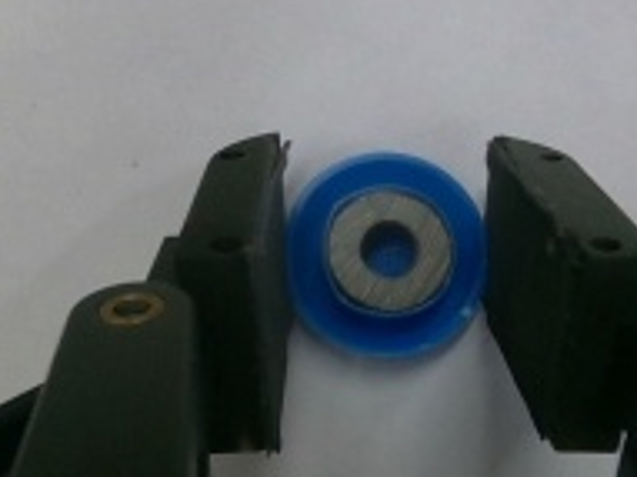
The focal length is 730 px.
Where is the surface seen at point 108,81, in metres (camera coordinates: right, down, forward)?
(-0.033, -0.024, 0.115)

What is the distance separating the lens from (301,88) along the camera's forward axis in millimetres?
115

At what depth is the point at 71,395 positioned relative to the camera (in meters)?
0.064

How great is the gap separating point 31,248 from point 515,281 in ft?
0.230

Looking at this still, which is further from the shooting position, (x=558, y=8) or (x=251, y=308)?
(x=558, y=8)

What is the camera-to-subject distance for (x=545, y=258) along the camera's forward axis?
80 mm

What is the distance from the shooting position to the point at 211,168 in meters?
0.096

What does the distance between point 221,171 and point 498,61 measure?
51 millimetres

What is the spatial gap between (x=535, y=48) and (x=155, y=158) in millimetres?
63

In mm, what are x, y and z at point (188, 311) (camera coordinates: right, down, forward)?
(-14, 8, 76)

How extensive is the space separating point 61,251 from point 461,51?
0.070 m

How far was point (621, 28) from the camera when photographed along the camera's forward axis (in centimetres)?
11.9

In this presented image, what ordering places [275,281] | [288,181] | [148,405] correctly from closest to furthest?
[148,405] → [275,281] → [288,181]

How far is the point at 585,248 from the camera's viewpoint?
0.073 m

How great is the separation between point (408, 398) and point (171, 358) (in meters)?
0.047

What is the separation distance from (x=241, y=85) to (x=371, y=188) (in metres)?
0.031

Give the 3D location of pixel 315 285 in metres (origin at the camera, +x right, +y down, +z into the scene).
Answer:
(0.000, 0.006, 0.097)

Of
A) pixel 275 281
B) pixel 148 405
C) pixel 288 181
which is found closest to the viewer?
pixel 148 405

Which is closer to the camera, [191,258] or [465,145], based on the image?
[191,258]

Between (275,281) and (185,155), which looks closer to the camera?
(275,281)

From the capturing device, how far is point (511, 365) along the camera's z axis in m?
0.091

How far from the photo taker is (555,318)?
0.077 metres

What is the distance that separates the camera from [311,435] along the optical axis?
104 millimetres
